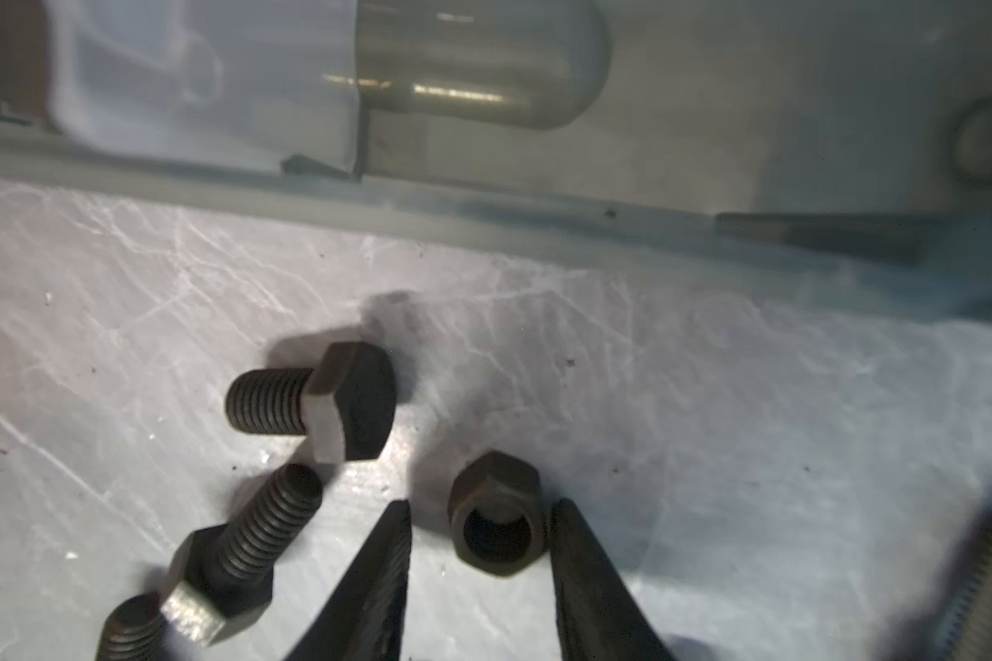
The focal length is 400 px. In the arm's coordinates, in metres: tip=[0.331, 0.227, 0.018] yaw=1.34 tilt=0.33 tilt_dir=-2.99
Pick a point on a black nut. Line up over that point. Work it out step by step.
Black nut: pixel (496, 518)
Where the gripper would land: (474, 521)
Offset right in the picture ≈ 0.005 m
Offset up in the picture ≈ 0.002 m
Picture right, in the arm's axes = (cos(yaw), sin(yaw)) = (cos(1.34), sin(1.34)) = (0.229, 0.973)
Picture up, in the arm's axes = (-sin(yaw), cos(yaw)) = (-0.973, 0.229)
Move = offset right * picture right + offset up * picture up = 0.005 * (0.229, 0.973) + 0.002 * (-0.973, 0.229) = (-0.001, 0.005) m
New position = tip + move = (0.331, 0.227) + (-0.001, 0.005) = (0.330, 0.232) m
Length of the move = sqrt((-0.001)^2 + 0.005^2) = 0.005 m
Lined up to begin with (within 0.02 m)? 0.005 < 0.02, so yes
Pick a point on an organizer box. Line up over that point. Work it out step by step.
Organizer box: pixel (539, 204)
Where the gripper would land: (474, 521)
Offset right in the picture ≈ 0.013 m
Offset up in the picture ≈ 0.069 m
Picture right, in the arm's axes = (cos(yaw), sin(yaw)) = (cos(1.34), sin(1.34)) = (0.229, 0.973)
Picture up, in the arm's axes = (-sin(yaw), cos(yaw)) = (-0.973, 0.229)
Move = offset right * picture right + offset up * picture up = 0.013 * (0.229, 0.973) + 0.069 * (-0.973, 0.229) = (-0.064, 0.028) m
New position = tip + move = (0.331, 0.227) + (-0.064, 0.028) = (0.267, 0.255) m
Length of the move = sqrt((-0.064)^2 + 0.028^2) = 0.070 m
Lined up to begin with (within 0.02 m)? 0.070 >= 0.02, so no
